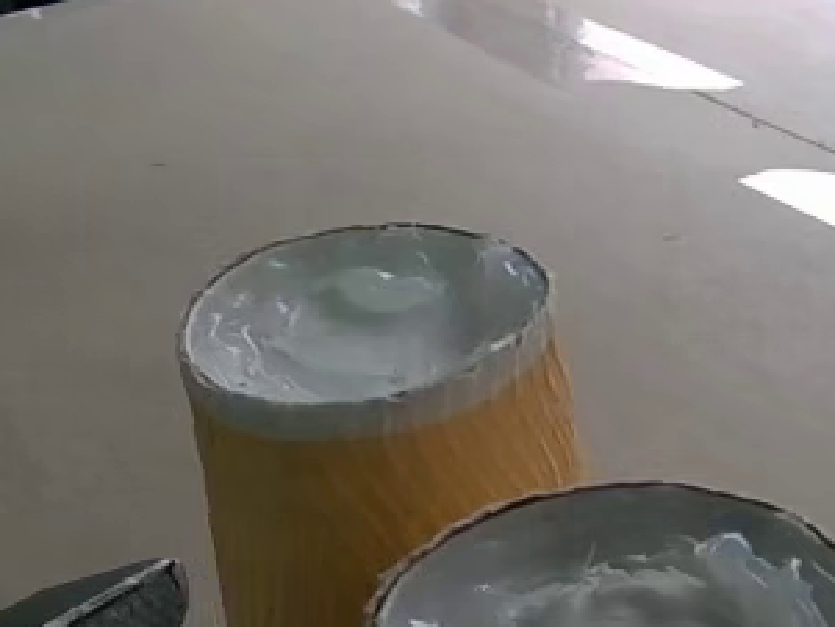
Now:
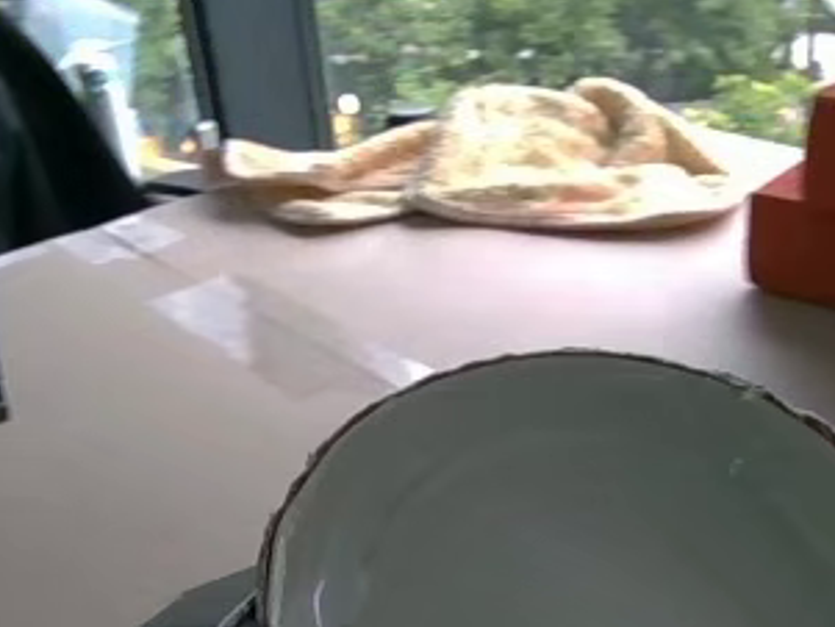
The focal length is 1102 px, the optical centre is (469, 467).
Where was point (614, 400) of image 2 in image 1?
moved
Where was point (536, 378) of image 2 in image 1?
moved
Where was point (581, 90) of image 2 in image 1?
out of view
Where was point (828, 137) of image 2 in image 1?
out of view
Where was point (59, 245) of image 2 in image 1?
out of view
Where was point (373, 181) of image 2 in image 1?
out of view
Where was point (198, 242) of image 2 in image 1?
out of view
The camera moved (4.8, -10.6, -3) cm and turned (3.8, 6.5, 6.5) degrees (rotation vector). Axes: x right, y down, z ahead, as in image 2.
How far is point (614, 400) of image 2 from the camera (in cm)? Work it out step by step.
In image 1: it moved, so can't triangulate
Estimated depth ≈ 9.1 cm
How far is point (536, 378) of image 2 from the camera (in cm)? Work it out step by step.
In image 1: it moved, so can't triangulate
Estimated depth ≈ 9.2 cm
